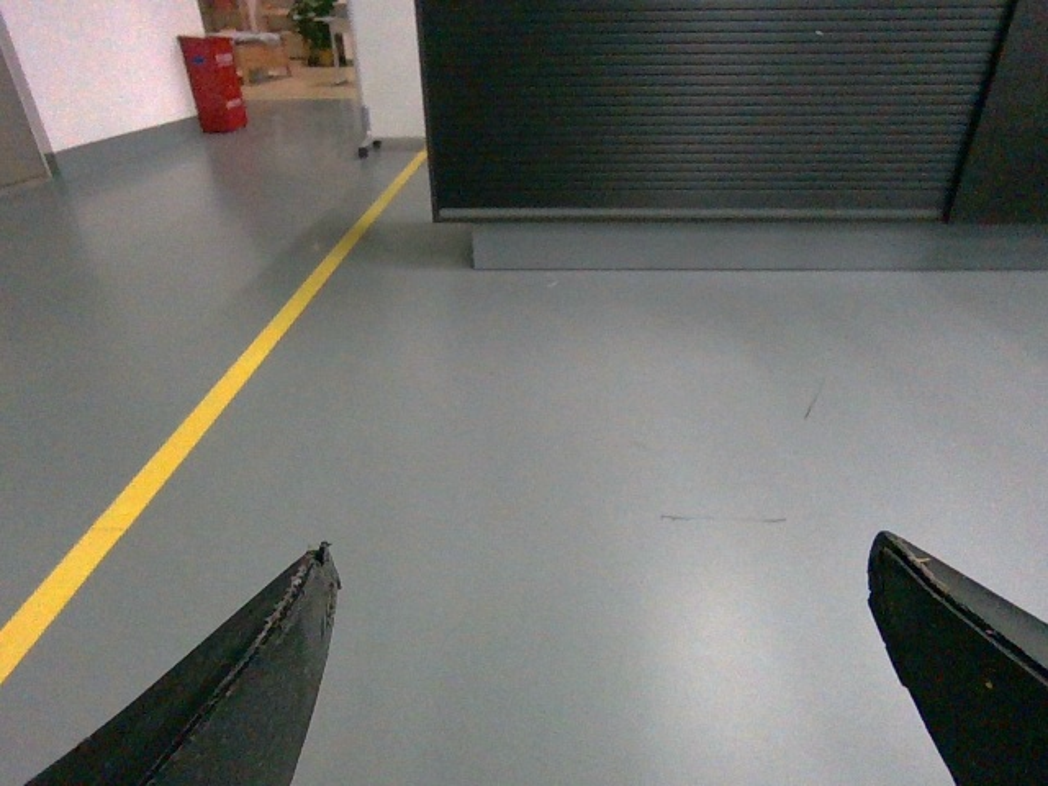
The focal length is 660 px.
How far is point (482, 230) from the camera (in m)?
1.77
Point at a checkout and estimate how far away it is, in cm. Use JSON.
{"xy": [706, 108], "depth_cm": 157.6}
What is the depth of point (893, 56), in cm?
152.3
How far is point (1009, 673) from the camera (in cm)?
7.1
